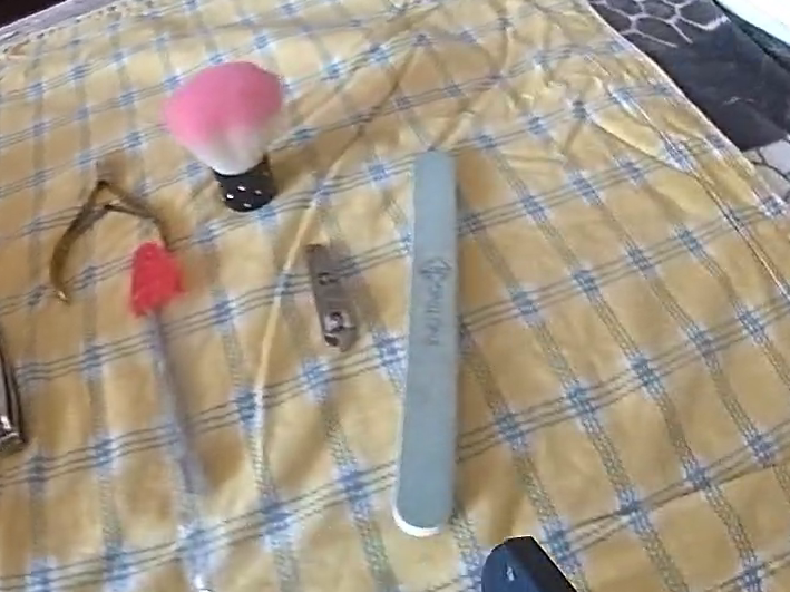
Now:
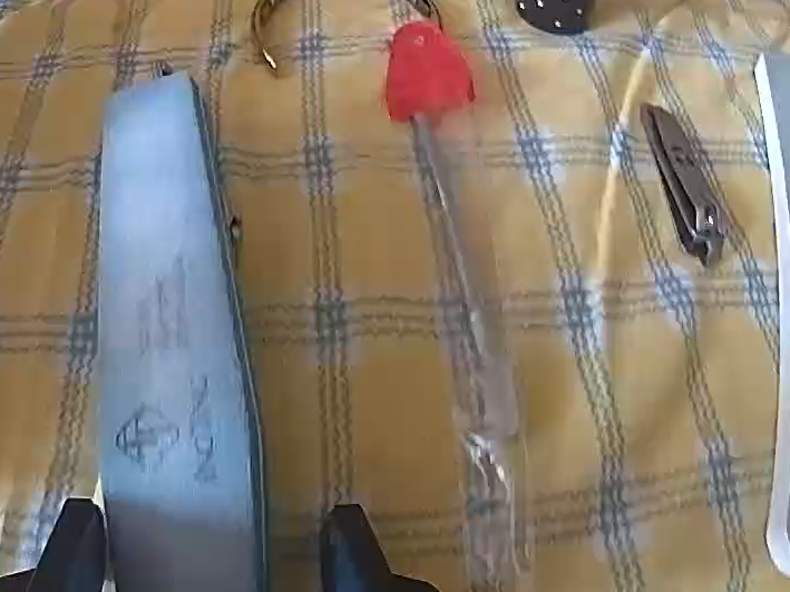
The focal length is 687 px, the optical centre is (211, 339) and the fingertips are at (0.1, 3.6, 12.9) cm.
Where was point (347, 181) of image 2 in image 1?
[110, 366]
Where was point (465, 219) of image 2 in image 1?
[175, 371]
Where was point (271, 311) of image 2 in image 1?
[68, 455]
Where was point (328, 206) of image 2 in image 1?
[99, 384]
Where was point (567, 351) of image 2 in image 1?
[239, 434]
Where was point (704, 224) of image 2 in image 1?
[334, 325]
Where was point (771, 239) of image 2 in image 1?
[404, 311]
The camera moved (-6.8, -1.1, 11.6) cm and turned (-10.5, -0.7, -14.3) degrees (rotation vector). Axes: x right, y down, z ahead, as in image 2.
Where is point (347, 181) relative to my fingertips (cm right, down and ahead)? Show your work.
Same point in image 1: (110, 366)
Lens distortion: small
With the camera's turn undone = (110, 366) rotated by (10.5, 0.7, 14.3) degrees = (129, 216)
Disparity in x = 129 - 347 = -218 px
Pixels from centre = 129 - 211 = -82 px
Depth = (focal length × move right - pixels from centre × move ahead) / disparity = (687 × (-6.8) - (-82) × 11.6) / (-218) = (-4671.6 - (-951.2)) / (-218) = -3720.4 / (-218) = 17.1 cm
Right of the camera ≈ 3.5 cm
Down from the camera ≈ -4.1 cm
Offset = (right, down, depth) - fingertips = (3.5, -4.1, 17.1) - (0.1, 3.6, 12.9) = (3.4, -7.7, 4.2) cm
Between the fingers? no
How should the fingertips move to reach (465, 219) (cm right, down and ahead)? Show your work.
Same point in image 1: (175, 371)
Lens distortion: noticeable, but triangulation still works here
With the camera's turn undone = (175, 371) rotated by (10.5, 0.7, 14.3) degrees = (192, 237)
Disparity in x = 192 - 465 = -273 px
Pixels from centre = 192 - 211 = -19 px
Depth = (focal length × move right - pixels from centre × move ahead) / disparity = (687 × (-6.8) - (-19) × 11.6) / (-273) = (-4671.6 - (-220.4)) / (-273) = -4451.2 / (-273) = 16.3 cm
Right of the camera ≈ 6.4 cm
Down from the camera ≈ -3.0 cm
Offset = (right, down, depth) - fingertips = (6.4, -3.0, 16.3) - (0.1, 3.6, 12.9) = (6.3, -6.6, 3.4) cm
Between the fingers? no
